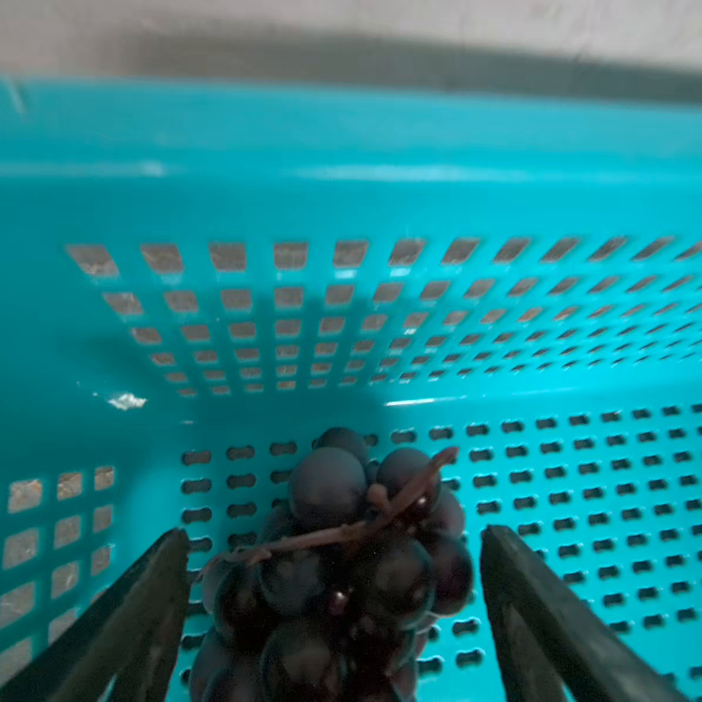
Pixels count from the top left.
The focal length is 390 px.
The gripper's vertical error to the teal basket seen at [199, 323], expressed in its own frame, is 2.0 inches up.
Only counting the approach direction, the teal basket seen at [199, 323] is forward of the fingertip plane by 0.7 inches.
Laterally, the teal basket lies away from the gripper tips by 1.2 inches to the left.
